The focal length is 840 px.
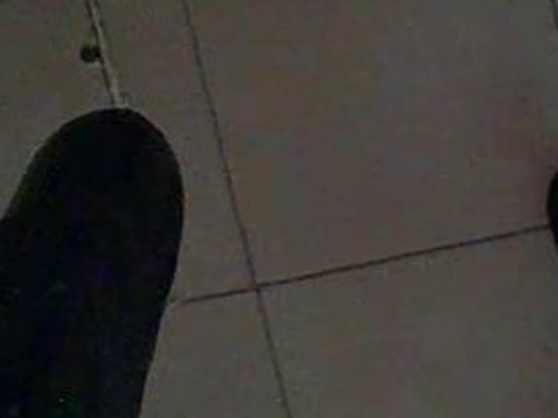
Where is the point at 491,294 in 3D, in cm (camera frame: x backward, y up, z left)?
(-65.3, -6.7, -16.7)

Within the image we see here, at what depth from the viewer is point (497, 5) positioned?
0.608 meters

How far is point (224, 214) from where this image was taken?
0.704 m

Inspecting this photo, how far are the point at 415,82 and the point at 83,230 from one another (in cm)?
58.2

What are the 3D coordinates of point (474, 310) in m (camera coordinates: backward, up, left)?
(-0.660, -0.080, -0.155)

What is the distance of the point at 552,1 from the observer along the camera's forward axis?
59.7 cm

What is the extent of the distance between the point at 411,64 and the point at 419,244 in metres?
0.143

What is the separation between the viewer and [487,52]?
61.8cm

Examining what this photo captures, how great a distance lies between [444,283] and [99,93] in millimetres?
325

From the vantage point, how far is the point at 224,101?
0.685 metres

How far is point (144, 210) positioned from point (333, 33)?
57.8 cm

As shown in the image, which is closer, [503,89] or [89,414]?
[89,414]

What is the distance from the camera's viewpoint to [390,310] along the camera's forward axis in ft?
2.229

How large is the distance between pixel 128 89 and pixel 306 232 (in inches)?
7.49

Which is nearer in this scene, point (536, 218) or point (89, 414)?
point (89, 414)

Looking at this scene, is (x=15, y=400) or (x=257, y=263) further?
(x=257, y=263)

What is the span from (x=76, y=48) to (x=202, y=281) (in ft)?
0.725

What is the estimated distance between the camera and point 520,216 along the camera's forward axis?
0.638 metres

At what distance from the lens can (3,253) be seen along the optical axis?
0.244ft

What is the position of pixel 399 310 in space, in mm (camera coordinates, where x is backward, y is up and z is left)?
(-678, -81, -97)

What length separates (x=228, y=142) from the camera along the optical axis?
0.691 m
